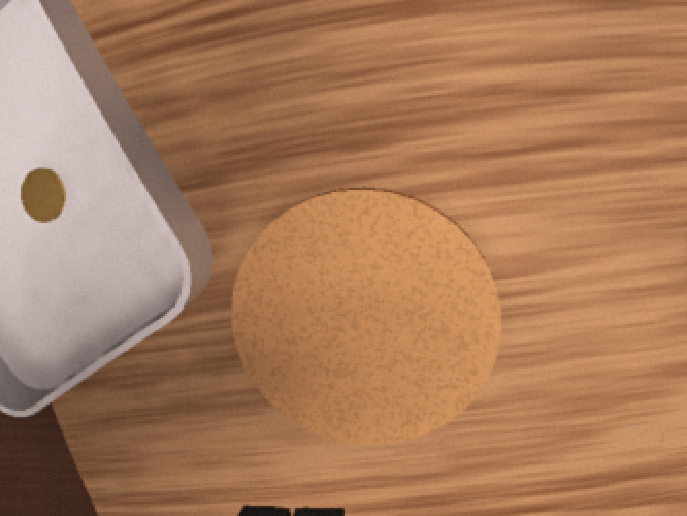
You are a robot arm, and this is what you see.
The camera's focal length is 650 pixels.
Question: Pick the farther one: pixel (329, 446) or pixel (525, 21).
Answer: pixel (329, 446)

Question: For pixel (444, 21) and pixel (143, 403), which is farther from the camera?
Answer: pixel (143, 403)

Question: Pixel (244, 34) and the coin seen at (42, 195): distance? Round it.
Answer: 9 cm

